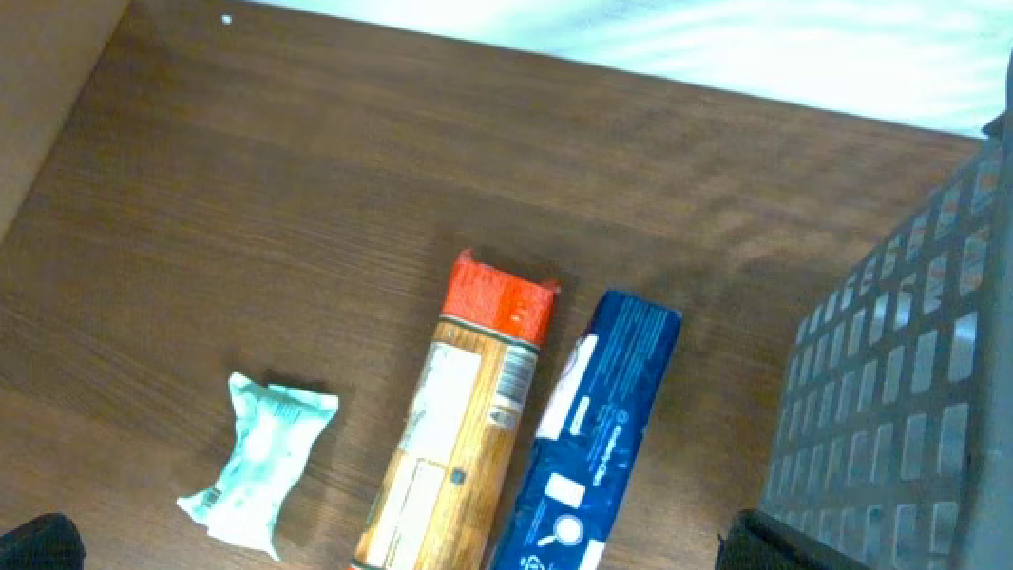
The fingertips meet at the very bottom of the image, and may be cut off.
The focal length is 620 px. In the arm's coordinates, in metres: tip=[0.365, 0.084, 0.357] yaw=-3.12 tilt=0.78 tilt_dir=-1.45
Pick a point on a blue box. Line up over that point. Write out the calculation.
Blue box: pixel (599, 407)
Going straight down, the gripper lands at: (473, 535)
Gap right in the image ≈ 0.082 m
Gap up in the image ≈ 0.077 m
Image right, in the arm's axes = (cos(yaw), sin(yaw)) = (cos(-3.12), sin(-3.12)) = (-1.000, -0.022)
Image up, in the arm's axes = (-sin(yaw), cos(yaw)) = (0.022, -1.000)
Move = gap right · image right + gap up · image up = 0.082 · (-1.000, -0.022) + 0.077 · (0.022, -1.000) = (-0.080, -0.079) m
Goal = tip + move = (0.365, 0.084) + (-0.080, -0.079) = (0.285, 0.005) m
Distance to move = √((-0.080)² + (-0.079)²) = 0.112 m
Lined up to begin with (within 0.02 m)? 0.112 ≥ 0.02, so no
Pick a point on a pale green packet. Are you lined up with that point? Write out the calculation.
Pale green packet: pixel (282, 415)
Going straight down, the gripper lands at: (473, 535)
Gap right in the image ≈ -0.137 m
Gap up in the image ≈ 0.082 m
Image right, in the arm's axes = (cos(yaw), sin(yaw)) = (cos(-3.12), sin(-3.12)) = (-1.000, -0.022)
Image up, in the arm's axes = (-sin(yaw), cos(yaw)) = (0.022, -1.000)
Move = gap right · image right + gap up · image up = -0.137 · (-1.000, -0.022) + 0.082 · (0.022, -1.000) = (0.139, -0.079) m
Goal = tip + move = (0.365, 0.084) + (0.139, -0.079) = (0.504, 0.005) m
Distance to move = √(0.139² + (-0.079)²) = 0.160 m
Lined up (within 0.02 m)? 0.160 ≥ 0.02, so no
